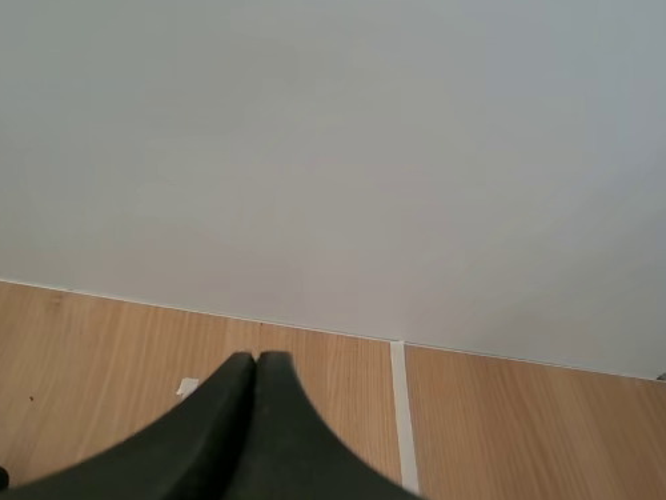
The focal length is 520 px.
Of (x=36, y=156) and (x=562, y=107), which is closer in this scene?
(x=562, y=107)

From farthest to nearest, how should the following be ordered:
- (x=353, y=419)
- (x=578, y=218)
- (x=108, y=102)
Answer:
(x=353, y=419)
(x=578, y=218)
(x=108, y=102)

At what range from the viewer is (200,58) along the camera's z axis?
0.26 m

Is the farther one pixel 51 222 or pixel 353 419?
pixel 353 419

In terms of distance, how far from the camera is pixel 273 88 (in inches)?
10.69

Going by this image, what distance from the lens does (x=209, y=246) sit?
1.194 ft

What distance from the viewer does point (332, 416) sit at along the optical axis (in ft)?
1.28

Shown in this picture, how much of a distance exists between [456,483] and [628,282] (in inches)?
7.77

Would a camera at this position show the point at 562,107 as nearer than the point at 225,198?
Yes

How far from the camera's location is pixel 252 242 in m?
0.36

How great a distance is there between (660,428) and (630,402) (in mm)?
29

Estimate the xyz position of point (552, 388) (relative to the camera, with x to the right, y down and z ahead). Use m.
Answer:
(0.192, 0.121, 0.460)

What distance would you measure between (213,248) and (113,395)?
12.4 centimetres

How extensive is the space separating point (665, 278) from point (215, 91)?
35.0cm

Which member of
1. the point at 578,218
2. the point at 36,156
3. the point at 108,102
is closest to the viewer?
the point at 108,102

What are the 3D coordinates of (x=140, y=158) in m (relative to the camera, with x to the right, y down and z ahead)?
(-0.116, -0.056, 0.306)

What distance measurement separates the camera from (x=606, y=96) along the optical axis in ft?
0.91

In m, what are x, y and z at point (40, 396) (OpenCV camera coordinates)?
(-0.198, 0.099, 0.345)

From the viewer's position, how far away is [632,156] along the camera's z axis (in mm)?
307

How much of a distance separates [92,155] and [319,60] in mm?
150

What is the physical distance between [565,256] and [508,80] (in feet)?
0.52

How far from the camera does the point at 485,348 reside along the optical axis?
45.9cm

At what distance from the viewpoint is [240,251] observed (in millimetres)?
367
